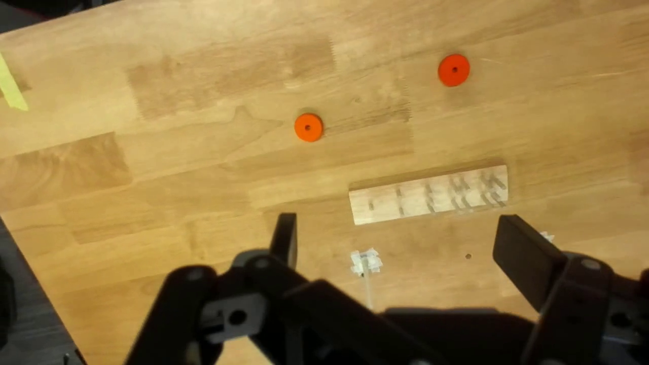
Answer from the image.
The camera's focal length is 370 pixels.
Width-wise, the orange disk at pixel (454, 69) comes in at 3.8 centimetres.
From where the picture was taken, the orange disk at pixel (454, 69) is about 46.7 centimetres away.
